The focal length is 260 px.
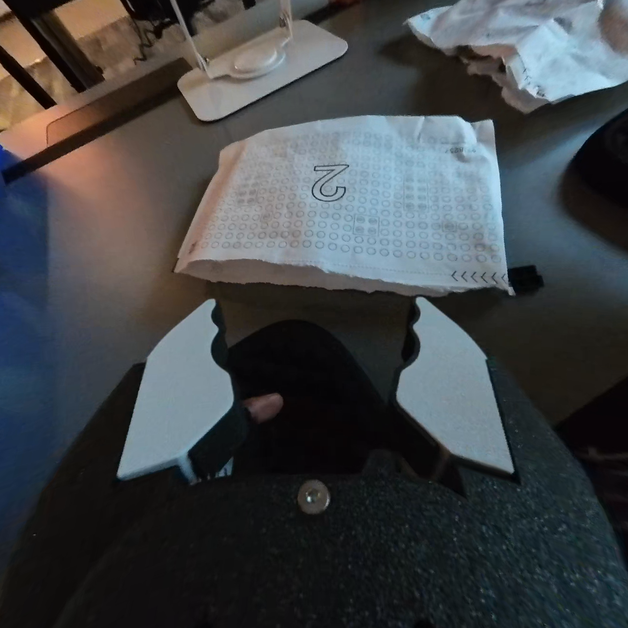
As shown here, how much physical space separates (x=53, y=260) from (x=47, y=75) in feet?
13.247

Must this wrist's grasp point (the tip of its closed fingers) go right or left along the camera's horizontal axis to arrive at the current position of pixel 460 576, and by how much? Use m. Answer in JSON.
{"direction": "right", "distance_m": 0.022}

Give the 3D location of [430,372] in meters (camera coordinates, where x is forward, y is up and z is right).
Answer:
(0.081, -0.018, 0.036)

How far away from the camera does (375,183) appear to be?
0.667ft

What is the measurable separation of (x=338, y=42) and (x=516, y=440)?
49.8cm

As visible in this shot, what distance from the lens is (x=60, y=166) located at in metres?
0.365

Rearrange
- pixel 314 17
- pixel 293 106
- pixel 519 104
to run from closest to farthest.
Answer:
pixel 519 104 → pixel 293 106 → pixel 314 17

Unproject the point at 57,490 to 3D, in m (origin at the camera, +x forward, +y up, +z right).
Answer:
(0.055, -0.037, -0.053)

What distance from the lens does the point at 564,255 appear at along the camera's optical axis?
17.5 centimetres

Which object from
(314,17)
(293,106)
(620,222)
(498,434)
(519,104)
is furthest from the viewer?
(314,17)

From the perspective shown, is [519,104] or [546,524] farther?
[519,104]

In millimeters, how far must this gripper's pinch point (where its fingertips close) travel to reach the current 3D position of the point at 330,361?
42

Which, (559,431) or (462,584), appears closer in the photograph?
(462,584)

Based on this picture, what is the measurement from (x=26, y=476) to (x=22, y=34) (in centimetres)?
521.5

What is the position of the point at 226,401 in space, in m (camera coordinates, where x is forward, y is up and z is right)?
(0.073, -0.024, -0.024)

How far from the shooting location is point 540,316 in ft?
0.532

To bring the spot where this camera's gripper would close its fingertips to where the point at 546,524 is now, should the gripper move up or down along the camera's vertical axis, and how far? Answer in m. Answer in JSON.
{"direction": "down", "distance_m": 0.048}

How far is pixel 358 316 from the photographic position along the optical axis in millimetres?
186

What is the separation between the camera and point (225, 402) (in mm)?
72

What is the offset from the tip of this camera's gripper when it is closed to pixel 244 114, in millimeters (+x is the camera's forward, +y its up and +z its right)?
(189, 244, -88)

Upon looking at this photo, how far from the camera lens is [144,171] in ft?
1.047

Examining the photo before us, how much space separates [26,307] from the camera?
25.6cm

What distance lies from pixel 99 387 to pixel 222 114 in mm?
341

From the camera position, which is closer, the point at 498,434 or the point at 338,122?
the point at 498,434

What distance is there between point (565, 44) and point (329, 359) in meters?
0.331

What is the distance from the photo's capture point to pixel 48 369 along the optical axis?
0.218 metres

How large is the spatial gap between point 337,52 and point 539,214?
13.49 inches
